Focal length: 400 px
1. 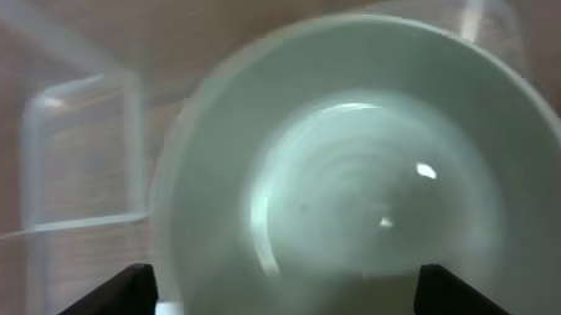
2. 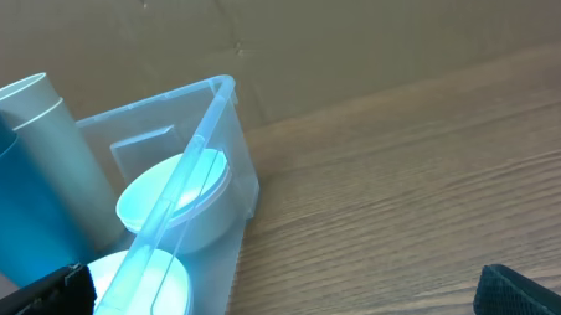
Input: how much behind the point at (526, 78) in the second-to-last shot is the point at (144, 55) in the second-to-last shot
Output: around 2.2 inches
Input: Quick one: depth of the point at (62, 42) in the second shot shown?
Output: around 23.0 inches
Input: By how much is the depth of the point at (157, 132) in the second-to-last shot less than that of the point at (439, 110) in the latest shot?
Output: 11.4 inches
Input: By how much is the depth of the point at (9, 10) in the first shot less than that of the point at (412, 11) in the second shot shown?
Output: 11.5 inches
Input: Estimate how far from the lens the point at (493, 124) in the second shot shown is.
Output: around 17.0 inches
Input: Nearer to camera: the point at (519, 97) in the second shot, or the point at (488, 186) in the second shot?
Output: the point at (488, 186) in the second shot
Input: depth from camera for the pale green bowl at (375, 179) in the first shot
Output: around 6.6 inches
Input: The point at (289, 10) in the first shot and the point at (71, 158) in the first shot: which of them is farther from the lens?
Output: the point at (71, 158) in the first shot
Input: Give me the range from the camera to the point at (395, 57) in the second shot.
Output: around 22.7 inches
